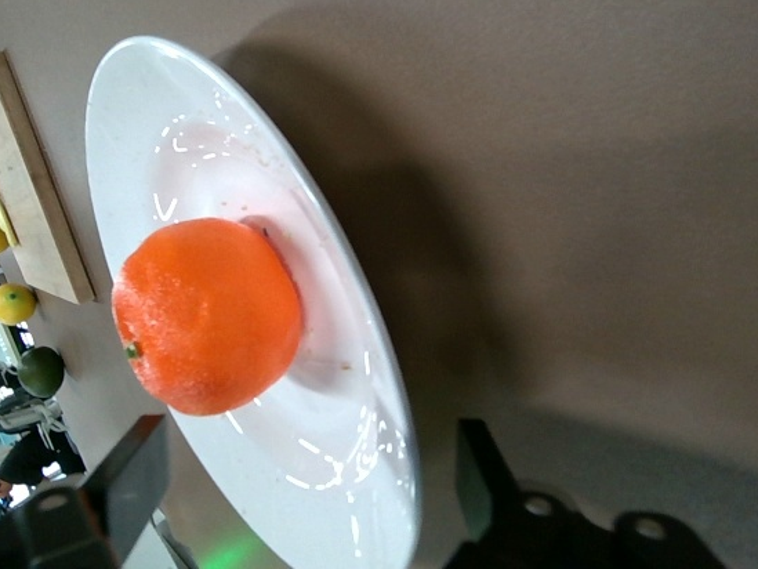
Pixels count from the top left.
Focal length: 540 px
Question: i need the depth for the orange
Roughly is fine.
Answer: It's roughly 172 mm from the lens.

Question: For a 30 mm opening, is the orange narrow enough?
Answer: no

